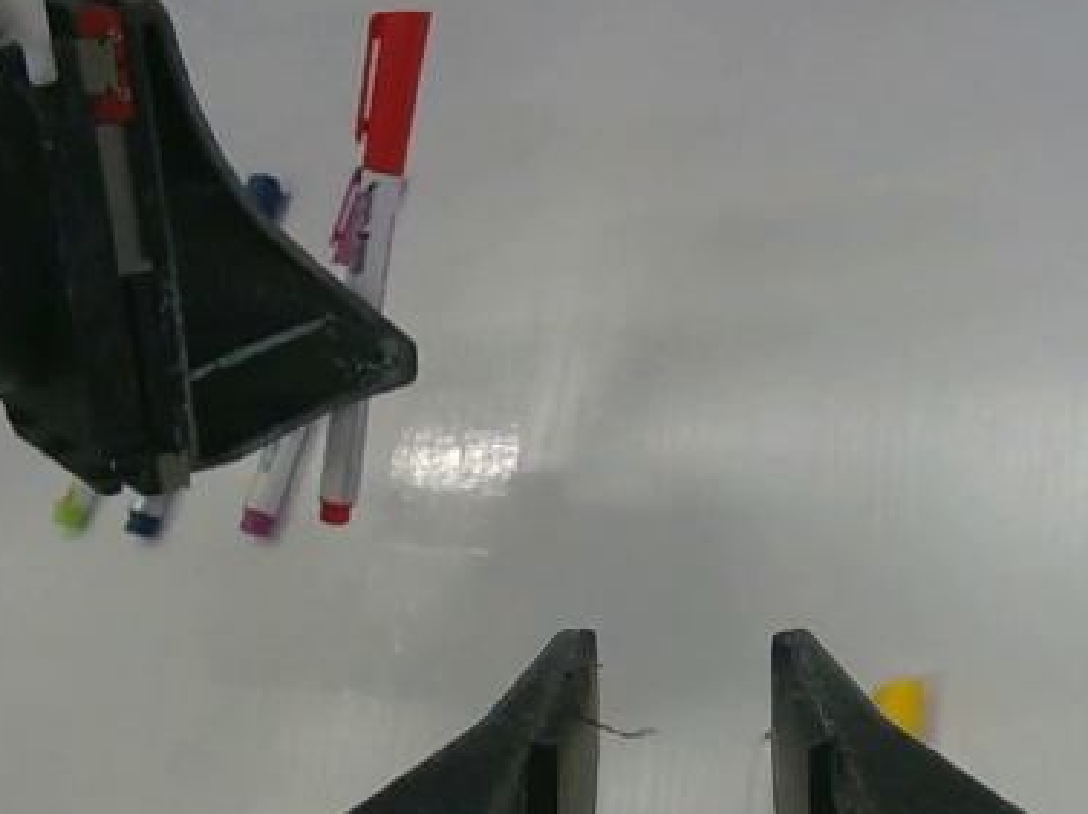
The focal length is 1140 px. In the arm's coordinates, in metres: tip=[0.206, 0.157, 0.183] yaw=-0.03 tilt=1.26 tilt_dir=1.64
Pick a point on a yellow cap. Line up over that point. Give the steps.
Yellow cap: at (913, 691)
Spot straight below the gripper: (870, 804)
Offset right in the picture ≈ 0.014 m
Offset up in the picture ≈ 0.028 m
Picture right, in the arm's axes = (cos(yaw), sin(yaw)) = (cos(-0.03), sin(-0.03)) = (1.000, -0.030)
Picture up, in the arm's axes = (-sin(yaw), cos(yaw)) = (0.030, 1.000)
Move = offset right · picture right + offset up · picture up = 0.014 · (1.000, -0.030) + 0.028 · (0.030, 1.000) = (0.015, 0.028) m
Goal = tip + move = (0.206, 0.157) + (0.015, 0.028) = (0.221, 0.185) m
Length of the move = √(0.015² + 0.028²) = 0.032 m
Already lined up (within 0.02 m)? 0.032 ≥ 0.02, so no
